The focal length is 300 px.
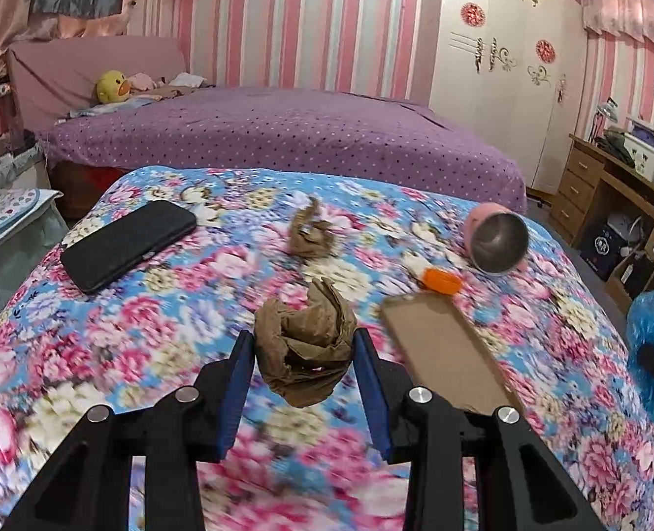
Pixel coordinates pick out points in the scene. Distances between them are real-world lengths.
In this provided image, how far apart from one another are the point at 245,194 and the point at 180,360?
10.04 inches

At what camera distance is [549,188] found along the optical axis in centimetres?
231.2

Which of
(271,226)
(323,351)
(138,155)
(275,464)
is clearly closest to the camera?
(323,351)

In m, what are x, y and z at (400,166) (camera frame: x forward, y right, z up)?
(0.944, 0.245, 0.324)

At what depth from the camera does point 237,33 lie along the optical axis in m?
2.137

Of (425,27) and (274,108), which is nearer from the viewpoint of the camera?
(274,108)

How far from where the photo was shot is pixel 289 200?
1.256 ft

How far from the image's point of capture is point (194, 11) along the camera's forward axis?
193.7 centimetres

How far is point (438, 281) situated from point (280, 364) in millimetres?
208

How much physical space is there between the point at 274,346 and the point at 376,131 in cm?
99.3

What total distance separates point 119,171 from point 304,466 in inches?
47.13

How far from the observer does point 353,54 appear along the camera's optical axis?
7.529 feet

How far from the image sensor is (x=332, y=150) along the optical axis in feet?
3.028

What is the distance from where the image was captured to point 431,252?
1.099 ft

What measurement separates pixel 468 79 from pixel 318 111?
5.192ft

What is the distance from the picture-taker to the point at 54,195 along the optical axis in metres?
0.457

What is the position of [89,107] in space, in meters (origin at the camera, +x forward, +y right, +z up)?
(1.188, -1.364, 0.935)

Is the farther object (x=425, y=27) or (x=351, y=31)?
(x=351, y=31)

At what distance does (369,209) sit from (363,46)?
2.690 m

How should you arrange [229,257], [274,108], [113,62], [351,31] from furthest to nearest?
[351,31] > [113,62] > [274,108] > [229,257]

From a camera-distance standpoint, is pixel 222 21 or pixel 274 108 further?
pixel 222 21

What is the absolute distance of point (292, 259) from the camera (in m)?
0.299

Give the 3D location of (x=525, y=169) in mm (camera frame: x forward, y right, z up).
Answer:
(2243, 1821, 861)
